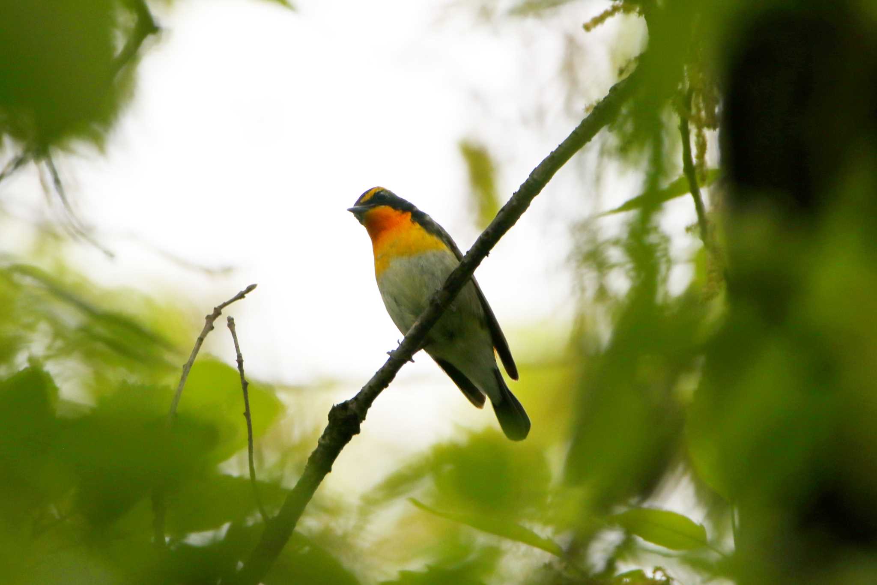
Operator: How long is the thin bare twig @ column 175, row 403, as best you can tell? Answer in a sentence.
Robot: From one end to the other, the thin bare twig @ column 175, row 403 is roughly 117 millimeters.
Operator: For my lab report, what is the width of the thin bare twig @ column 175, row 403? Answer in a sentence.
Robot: The real-world width of the thin bare twig @ column 175, row 403 is close to 4 millimeters.
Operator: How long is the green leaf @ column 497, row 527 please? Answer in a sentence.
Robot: The true length of the green leaf @ column 497, row 527, not its pixel size, is 72 millimeters.
